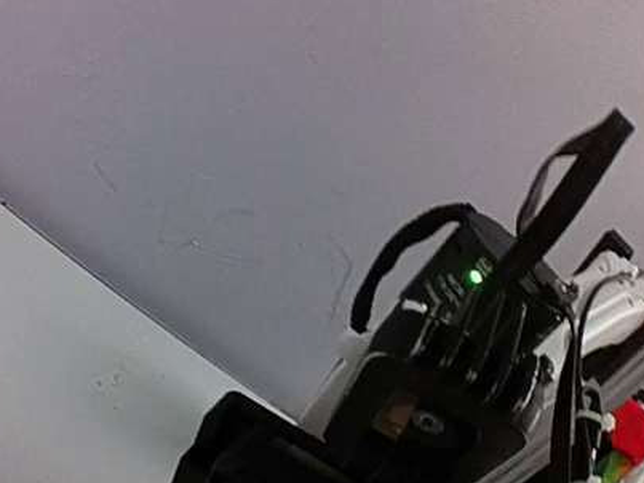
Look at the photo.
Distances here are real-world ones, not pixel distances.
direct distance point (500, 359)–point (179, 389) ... 57.9 centimetres.
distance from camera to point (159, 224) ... 67.1 centimetres.
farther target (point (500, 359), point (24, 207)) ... Point (24, 207).
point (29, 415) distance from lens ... 43.6 centimetres.
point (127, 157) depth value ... 64.2 centimetres.
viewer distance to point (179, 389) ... 61.4 centimetres.
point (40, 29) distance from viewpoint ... 58.6 centimetres.
